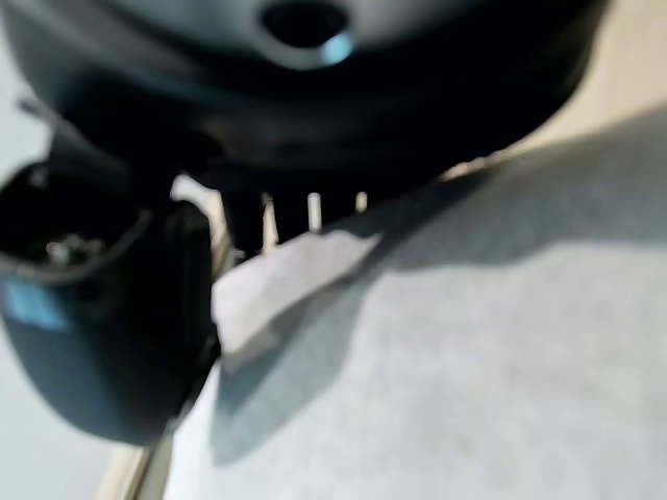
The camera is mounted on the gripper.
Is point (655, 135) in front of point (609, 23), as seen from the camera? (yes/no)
yes
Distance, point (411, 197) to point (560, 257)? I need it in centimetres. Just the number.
3.5
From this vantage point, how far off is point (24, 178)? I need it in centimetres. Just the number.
6.1
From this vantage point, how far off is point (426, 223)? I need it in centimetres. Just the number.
7.5
